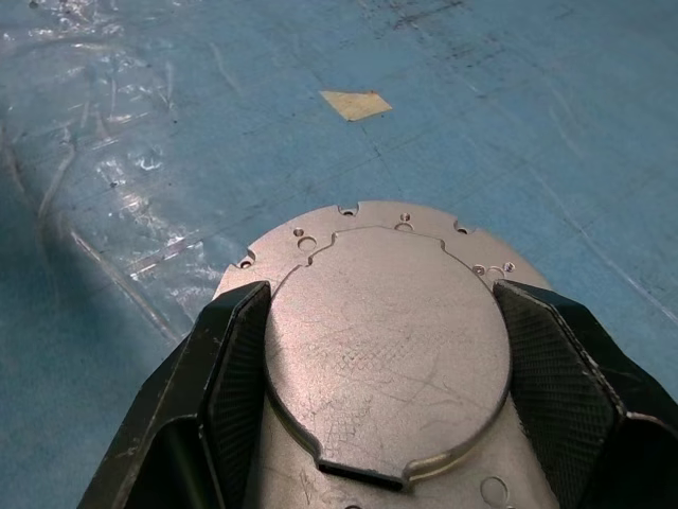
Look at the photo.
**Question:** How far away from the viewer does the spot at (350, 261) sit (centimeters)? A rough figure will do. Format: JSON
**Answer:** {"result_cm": 10}

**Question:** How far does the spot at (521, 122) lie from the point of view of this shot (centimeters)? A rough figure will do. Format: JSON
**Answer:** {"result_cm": 20}

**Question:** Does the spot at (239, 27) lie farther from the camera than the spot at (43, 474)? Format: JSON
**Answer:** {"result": true}

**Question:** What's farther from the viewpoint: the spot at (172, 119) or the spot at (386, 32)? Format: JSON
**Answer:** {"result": "spot at (386, 32)"}

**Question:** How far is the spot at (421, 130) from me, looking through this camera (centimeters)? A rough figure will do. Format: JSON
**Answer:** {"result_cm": 19}

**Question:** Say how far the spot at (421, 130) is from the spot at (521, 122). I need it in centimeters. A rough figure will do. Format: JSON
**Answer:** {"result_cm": 5}

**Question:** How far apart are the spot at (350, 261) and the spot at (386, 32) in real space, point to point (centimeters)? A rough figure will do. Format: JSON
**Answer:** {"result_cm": 18}

